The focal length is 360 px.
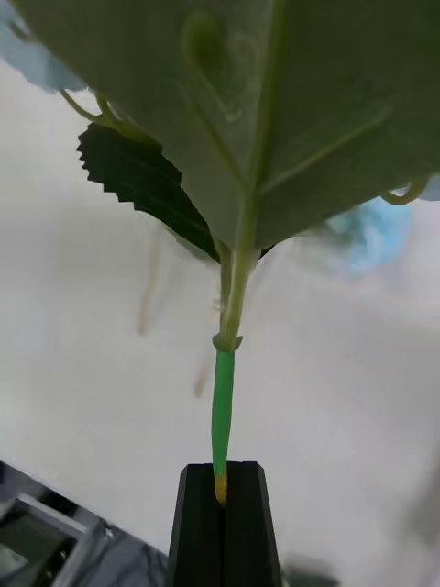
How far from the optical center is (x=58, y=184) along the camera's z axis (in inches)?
16.35

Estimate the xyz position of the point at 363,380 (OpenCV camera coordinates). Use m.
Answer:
(0.146, 0.084, 0.353)

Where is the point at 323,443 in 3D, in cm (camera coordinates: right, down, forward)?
(11.2, 15.4, 37.2)

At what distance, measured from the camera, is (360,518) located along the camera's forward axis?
37.1cm

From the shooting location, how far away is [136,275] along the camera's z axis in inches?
15.88

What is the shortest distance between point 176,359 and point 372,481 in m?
0.238

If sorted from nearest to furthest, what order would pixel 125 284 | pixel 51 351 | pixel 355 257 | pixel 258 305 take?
pixel 355 257, pixel 258 305, pixel 125 284, pixel 51 351

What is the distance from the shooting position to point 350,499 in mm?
371

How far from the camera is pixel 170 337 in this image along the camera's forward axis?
40.2cm

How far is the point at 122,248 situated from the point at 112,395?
177 millimetres

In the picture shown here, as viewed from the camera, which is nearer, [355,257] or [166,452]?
[355,257]

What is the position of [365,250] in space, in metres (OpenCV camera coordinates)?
(0.124, -0.037, 0.298)

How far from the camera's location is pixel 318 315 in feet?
1.171

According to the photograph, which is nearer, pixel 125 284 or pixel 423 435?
pixel 423 435

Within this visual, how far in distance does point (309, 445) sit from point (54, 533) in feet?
1.874

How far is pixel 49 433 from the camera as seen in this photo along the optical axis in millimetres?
465

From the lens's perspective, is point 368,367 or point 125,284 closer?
point 368,367

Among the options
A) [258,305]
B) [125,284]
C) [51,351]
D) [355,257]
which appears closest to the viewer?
[355,257]

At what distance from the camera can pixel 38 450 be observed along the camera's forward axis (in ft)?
1.557

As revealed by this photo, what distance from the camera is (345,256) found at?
343mm

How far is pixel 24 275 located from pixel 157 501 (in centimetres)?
32.1

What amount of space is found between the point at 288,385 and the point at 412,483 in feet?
0.501

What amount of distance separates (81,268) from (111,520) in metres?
0.324
